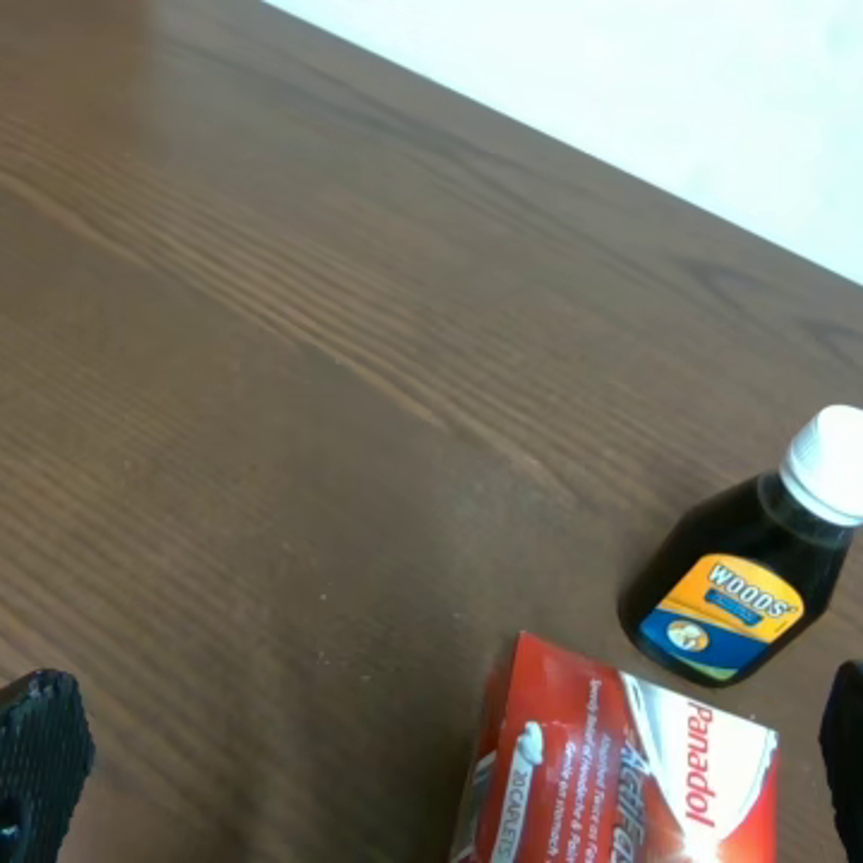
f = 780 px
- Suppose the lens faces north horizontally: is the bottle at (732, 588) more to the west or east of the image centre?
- east
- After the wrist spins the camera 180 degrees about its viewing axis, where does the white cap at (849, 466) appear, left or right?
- left
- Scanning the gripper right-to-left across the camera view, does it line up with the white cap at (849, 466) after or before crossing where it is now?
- before
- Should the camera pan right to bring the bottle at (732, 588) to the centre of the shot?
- yes
